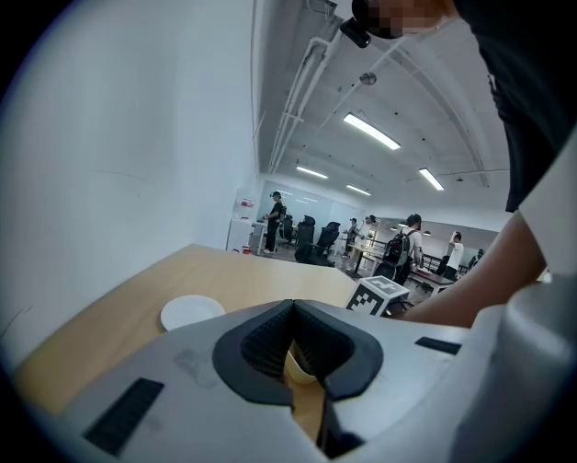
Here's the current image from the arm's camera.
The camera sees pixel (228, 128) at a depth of 32.4 in.
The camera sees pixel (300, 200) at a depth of 187.7 in.
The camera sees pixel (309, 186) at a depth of 185.8 in.
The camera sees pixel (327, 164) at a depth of 181.2 in.
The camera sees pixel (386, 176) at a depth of 169.5 in.
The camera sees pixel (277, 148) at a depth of 119.1 in.
